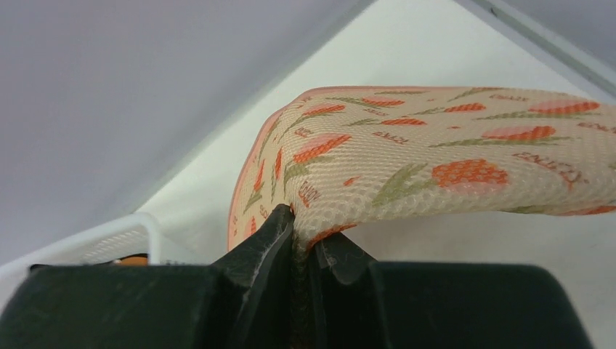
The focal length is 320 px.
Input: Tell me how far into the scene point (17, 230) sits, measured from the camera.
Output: 45.0 cm.
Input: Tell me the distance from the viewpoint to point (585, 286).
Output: 23.2 cm.
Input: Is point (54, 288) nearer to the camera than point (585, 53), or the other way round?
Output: Point (54, 288).
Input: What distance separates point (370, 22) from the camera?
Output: 39.3 cm.
